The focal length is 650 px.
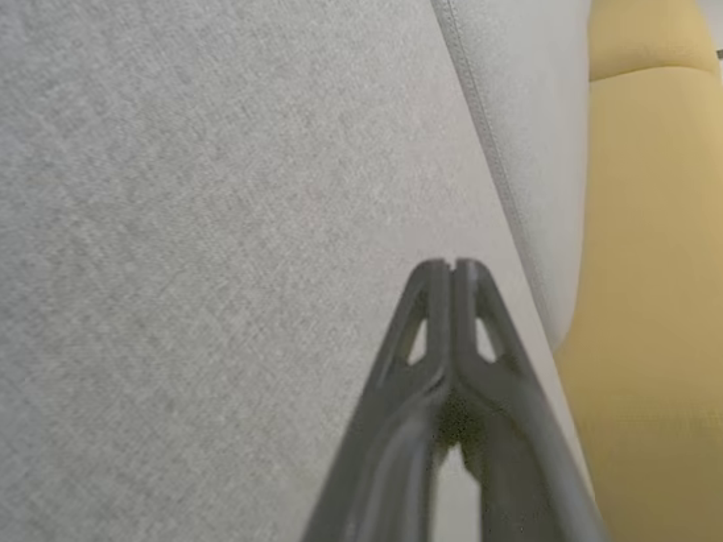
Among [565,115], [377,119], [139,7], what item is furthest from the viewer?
[565,115]

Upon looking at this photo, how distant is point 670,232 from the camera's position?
998 millimetres

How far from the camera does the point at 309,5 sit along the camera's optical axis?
0.782ft

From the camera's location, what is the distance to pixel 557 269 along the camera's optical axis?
2.509 ft

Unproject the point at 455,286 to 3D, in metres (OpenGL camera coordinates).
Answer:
(0.014, -0.002, -0.094)

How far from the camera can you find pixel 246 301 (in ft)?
0.624

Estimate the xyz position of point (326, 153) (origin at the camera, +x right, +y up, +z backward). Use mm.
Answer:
(-13, 43, -235)

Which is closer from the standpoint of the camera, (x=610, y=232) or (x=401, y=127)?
(x=401, y=127)

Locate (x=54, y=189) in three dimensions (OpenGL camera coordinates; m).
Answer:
(-0.065, 0.018, -0.145)

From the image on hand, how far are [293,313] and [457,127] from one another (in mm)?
222

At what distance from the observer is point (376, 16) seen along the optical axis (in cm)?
29.7

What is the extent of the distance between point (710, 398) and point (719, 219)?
0.370 m

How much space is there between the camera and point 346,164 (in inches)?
9.68

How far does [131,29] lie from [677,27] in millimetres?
1886

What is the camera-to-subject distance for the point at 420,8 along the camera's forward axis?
1.225ft

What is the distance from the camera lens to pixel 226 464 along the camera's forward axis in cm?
18.0

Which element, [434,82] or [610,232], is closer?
[434,82]

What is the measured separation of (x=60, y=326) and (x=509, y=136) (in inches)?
22.41

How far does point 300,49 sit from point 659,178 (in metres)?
1.072

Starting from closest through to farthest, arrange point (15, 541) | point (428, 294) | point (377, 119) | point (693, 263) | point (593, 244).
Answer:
point (428, 294)
point (15, 541)
point (377, 119)
point (693, 263)
point (593, 244)

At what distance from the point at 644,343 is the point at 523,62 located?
41.9 cm

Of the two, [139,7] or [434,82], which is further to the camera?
[434,82]

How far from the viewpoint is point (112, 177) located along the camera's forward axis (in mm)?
156
